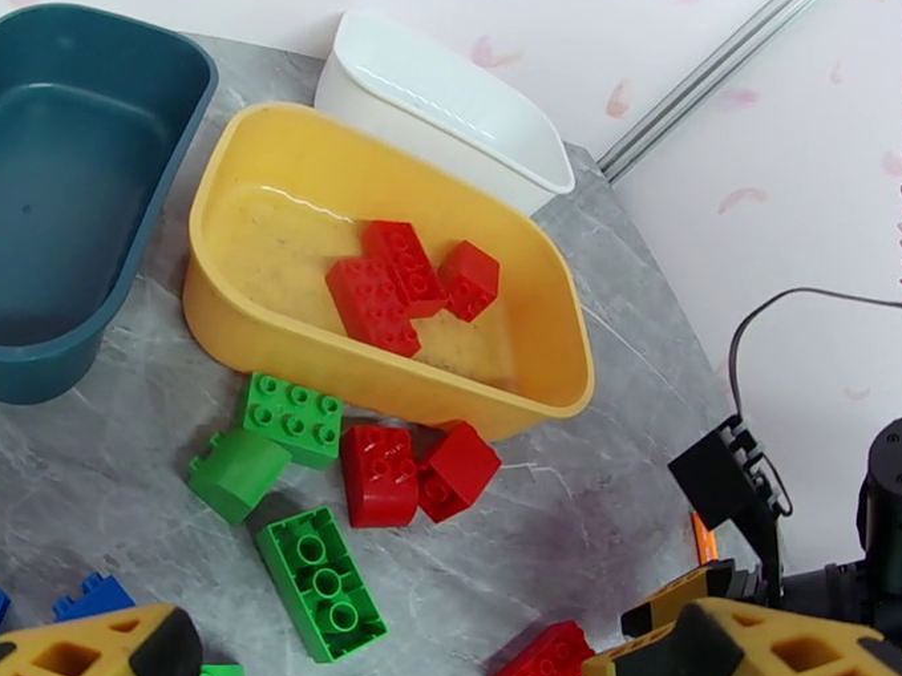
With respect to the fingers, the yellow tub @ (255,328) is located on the left.
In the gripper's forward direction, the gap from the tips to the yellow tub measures 5.9 inches.
